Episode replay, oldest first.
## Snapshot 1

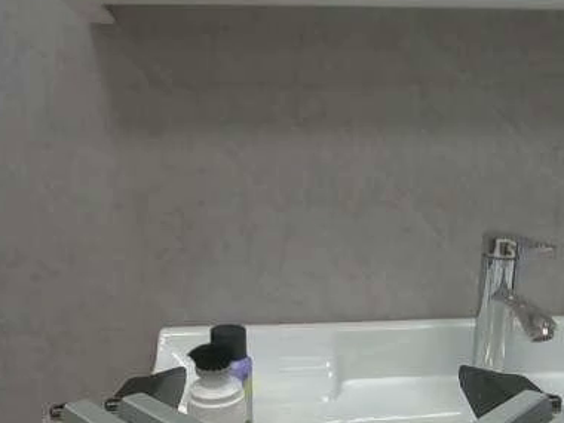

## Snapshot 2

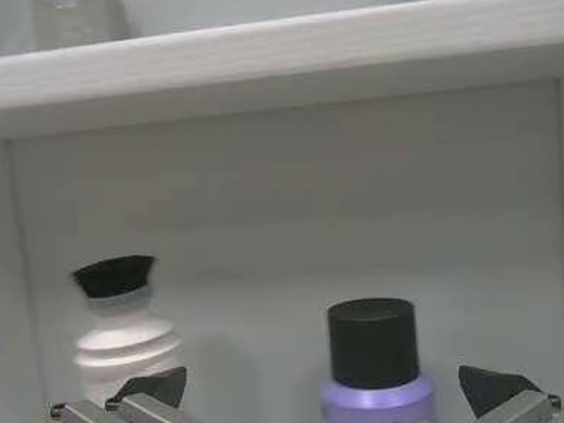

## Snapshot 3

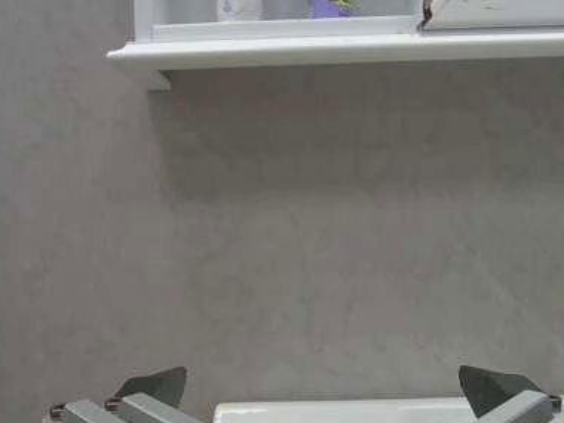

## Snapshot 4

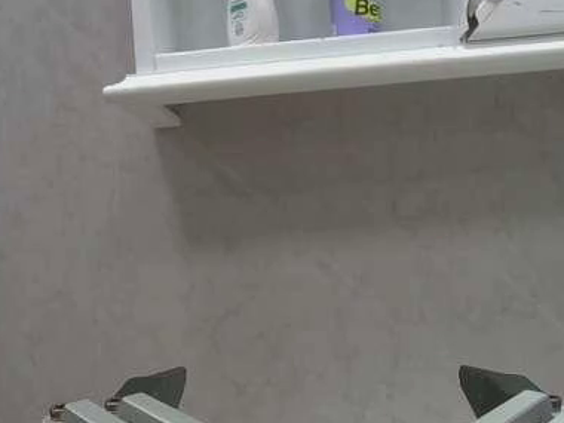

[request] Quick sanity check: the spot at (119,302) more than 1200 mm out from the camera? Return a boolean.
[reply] False
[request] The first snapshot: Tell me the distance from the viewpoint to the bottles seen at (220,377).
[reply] Around 427 mm
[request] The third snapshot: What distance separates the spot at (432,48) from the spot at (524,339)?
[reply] Around 333 mm
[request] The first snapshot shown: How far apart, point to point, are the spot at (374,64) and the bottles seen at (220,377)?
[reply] Around 415 mm
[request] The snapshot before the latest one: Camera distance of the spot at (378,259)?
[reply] Around 635 mm
